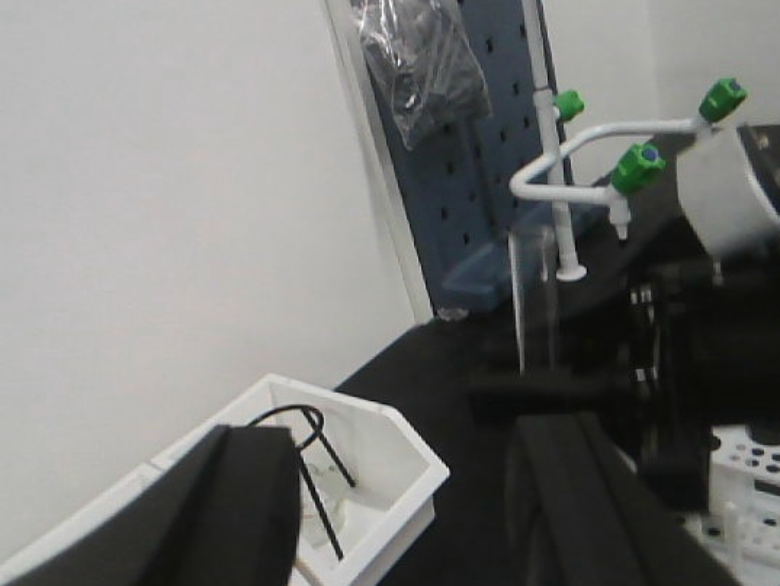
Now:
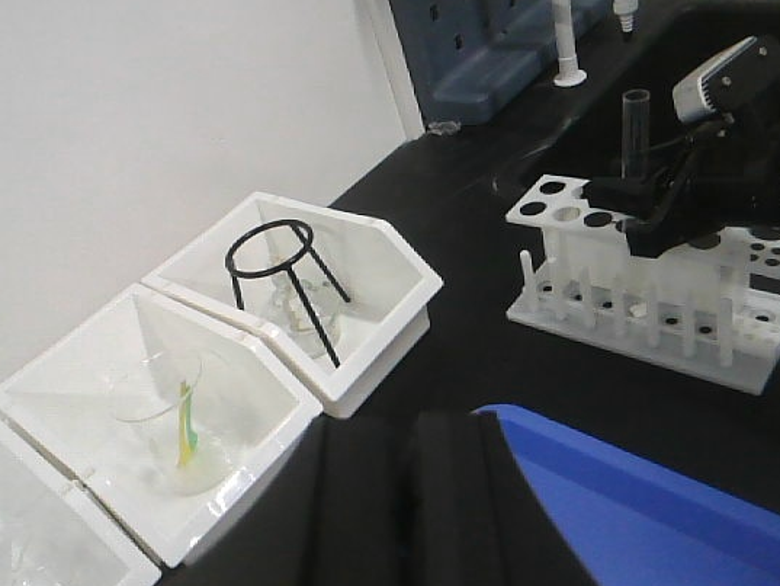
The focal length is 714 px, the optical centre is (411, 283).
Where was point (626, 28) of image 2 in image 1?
[621, 235]
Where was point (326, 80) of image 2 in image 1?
[342, 270]
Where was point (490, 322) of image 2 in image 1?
[495, 516]
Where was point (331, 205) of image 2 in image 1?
[342, 388]
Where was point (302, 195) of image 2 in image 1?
[314, 376]
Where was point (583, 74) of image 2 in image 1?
[583, 270]
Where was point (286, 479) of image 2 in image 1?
on the gripper
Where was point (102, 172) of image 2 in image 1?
[126, 352]
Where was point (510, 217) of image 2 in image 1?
hidden
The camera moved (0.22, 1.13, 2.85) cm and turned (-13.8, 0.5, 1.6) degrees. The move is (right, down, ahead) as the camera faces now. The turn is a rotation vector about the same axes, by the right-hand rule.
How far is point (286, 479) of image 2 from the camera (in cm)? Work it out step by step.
Same point in image 1: it moves with the camera, so can't triangulate
Depth ≈ 9.7 cm
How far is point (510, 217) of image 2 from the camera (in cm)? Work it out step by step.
Same point in image 1: hidden, so can't triangulate
Depth ≈ 61.9 cm
